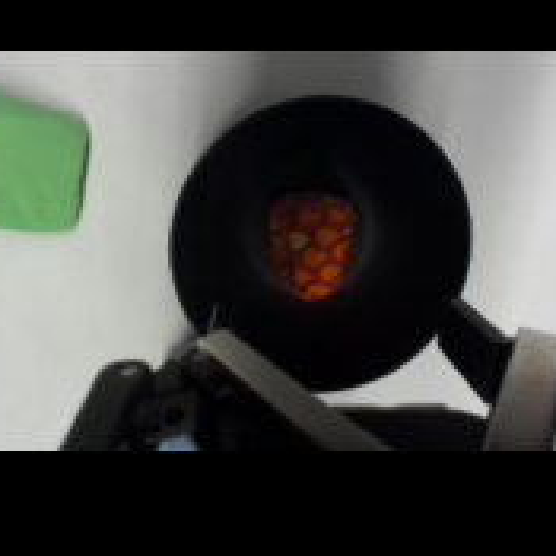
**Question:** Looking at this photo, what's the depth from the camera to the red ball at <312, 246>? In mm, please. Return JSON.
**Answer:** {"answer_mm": 248}

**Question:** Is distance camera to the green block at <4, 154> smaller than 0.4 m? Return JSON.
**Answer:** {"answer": true}

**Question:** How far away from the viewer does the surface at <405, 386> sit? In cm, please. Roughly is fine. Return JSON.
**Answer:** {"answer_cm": 33}

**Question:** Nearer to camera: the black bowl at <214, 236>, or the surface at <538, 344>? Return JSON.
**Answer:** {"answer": "surface at <538, 344>"}

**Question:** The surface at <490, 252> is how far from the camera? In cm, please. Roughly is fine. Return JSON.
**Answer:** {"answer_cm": 30}

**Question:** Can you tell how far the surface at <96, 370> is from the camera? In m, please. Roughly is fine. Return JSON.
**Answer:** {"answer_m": 0.30}

